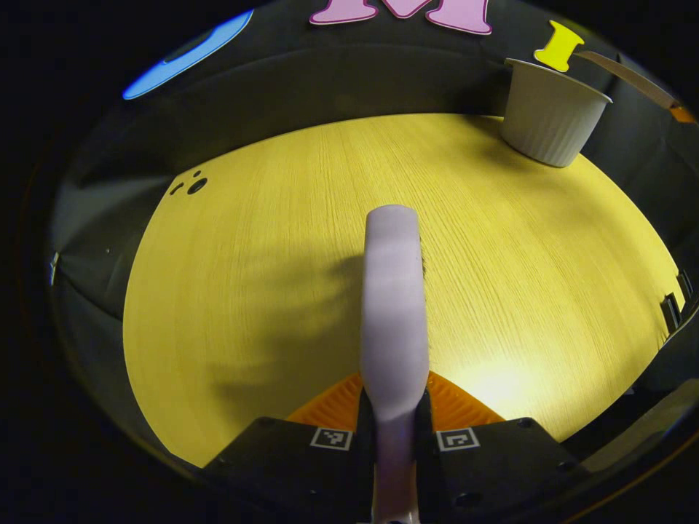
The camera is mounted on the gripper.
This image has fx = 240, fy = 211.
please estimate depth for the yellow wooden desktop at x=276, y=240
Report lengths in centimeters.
about 24.9 cm

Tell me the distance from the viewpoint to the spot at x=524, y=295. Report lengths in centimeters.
about 17.9 cm

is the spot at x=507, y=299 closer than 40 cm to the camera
yes

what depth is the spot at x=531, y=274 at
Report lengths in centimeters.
about 18.6 cm

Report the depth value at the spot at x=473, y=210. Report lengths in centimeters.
about 23.1 cm

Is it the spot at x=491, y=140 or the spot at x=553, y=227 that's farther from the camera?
the spot at x=491, y=140

